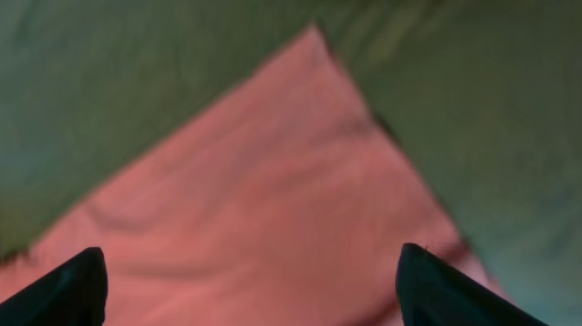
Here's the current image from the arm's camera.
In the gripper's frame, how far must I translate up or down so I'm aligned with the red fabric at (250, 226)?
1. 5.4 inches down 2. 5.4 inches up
1.
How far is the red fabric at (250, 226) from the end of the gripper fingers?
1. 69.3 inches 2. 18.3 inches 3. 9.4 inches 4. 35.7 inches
3.
